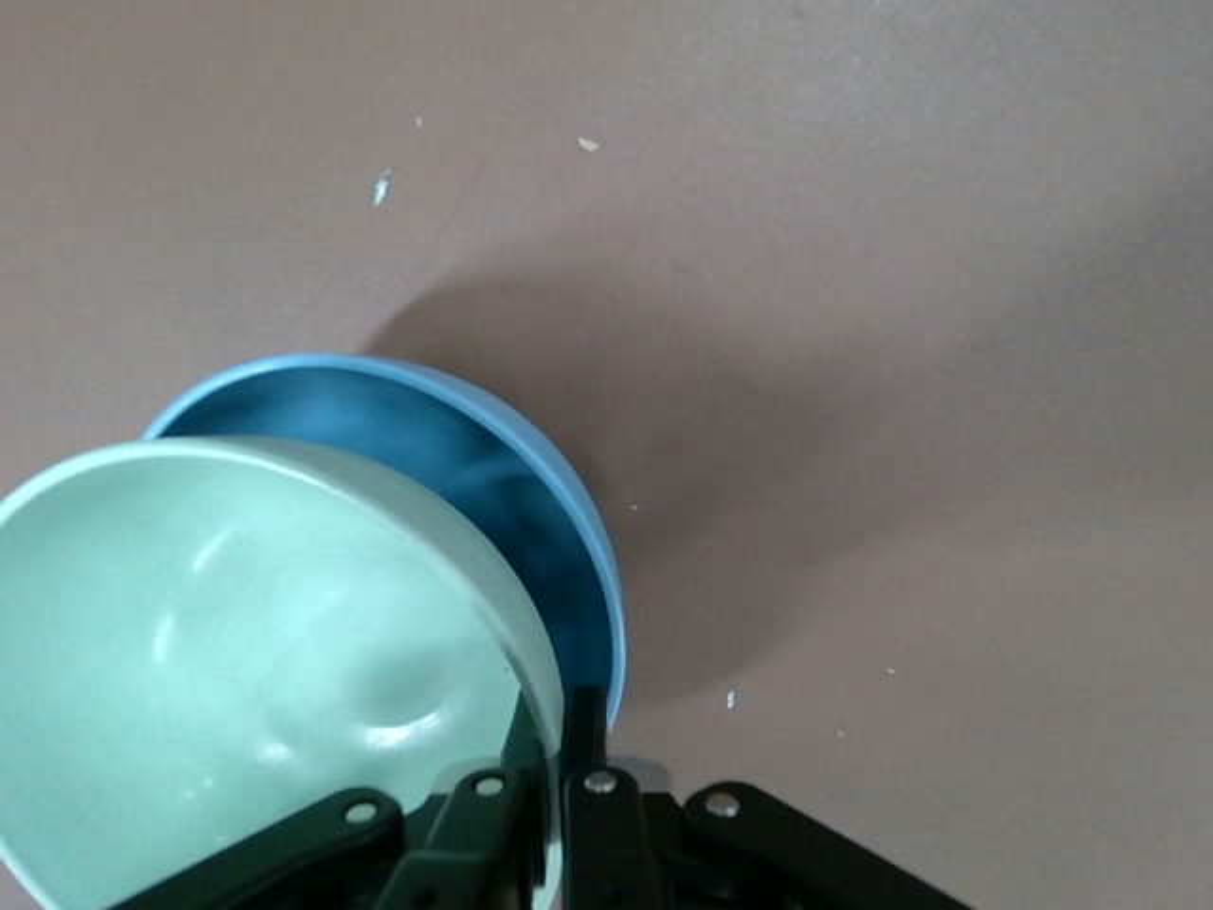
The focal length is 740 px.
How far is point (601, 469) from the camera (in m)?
0.206
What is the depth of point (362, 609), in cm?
18.7
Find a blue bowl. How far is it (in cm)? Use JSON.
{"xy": [505, 493], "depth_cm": 19.9}
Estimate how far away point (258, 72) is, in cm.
19.2
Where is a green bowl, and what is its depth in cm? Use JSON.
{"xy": [249, 647], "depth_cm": 18.4}
